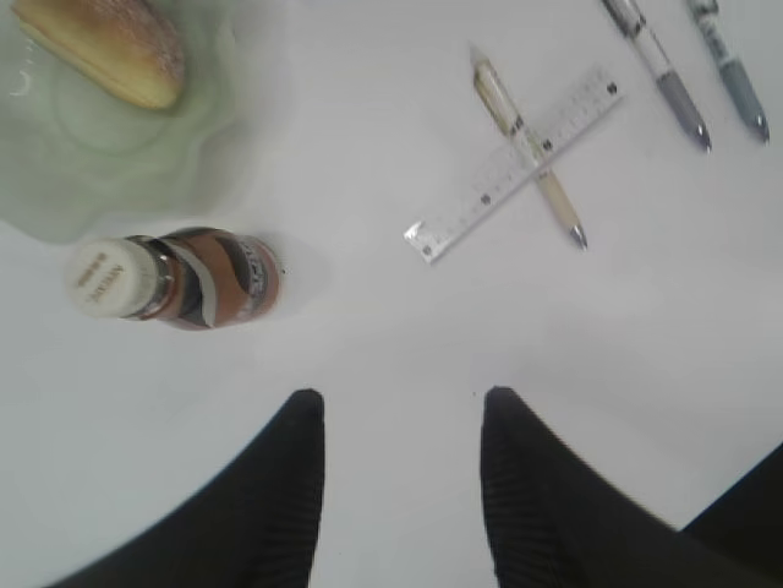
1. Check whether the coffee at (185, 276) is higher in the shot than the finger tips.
Yes.
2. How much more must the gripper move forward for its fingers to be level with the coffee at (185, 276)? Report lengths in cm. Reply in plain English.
Along where the gripper points, the separation between its tips and the coffee at (185, 276) is 15.4 centimetres.
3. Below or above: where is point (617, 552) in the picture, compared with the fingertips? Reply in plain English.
Point (617, 552) appears below the fingertips in the picture.
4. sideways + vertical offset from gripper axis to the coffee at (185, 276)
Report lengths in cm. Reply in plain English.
In the gripper's own frame, pointing the fingers straight at the coffee at (185, 276) calls for a shift of 9.8 centimetres left and 2.7 centimetres down.
